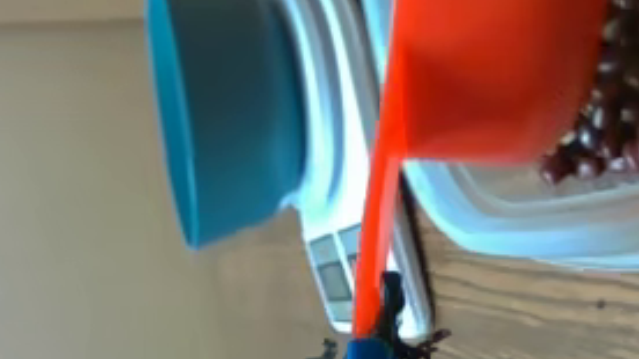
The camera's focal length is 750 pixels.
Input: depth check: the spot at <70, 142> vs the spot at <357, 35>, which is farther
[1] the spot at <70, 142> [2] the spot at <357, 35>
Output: 1
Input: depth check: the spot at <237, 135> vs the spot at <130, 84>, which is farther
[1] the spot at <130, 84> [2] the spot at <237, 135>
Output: 1
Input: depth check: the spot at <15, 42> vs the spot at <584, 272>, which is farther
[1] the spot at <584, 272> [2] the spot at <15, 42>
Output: 2
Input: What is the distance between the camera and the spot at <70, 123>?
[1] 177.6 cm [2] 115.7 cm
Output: 2
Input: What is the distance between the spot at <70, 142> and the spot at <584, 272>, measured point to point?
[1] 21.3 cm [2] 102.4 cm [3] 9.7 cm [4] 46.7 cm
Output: 2
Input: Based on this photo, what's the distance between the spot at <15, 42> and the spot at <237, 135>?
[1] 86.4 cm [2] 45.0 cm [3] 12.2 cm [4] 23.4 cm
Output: 1
